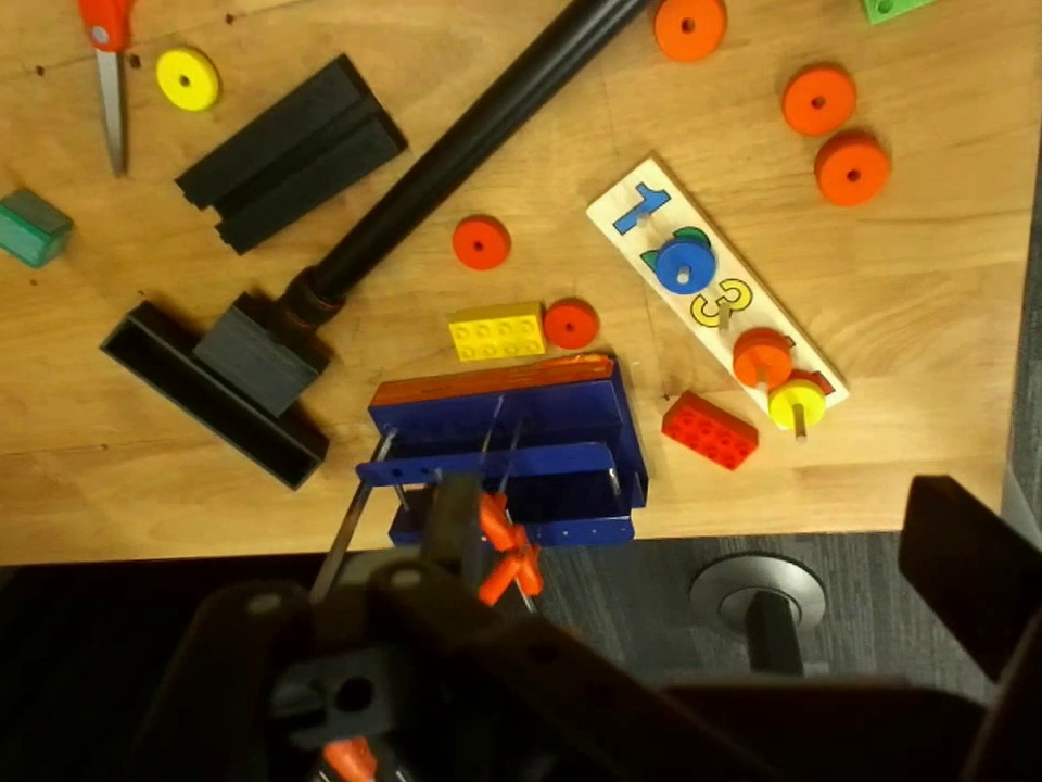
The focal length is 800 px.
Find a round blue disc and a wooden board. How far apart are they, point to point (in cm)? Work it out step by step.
Round blue disc: at (684, 257), depth: about 49.5 cm
Wooden board: at (758, 313), depth: about 52.0 cm
Gap in the image plane: about 6.1 cm
Depth gap = 52.0 - 49.5 = 2.5 cm
Distance = sqrt(gap in the image plane^2 + depth gap^2) = sqrt(6.1^2 + 2.5^2) = 6.6 cm
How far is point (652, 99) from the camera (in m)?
0.460
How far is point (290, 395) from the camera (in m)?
0.618
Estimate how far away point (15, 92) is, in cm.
53.7
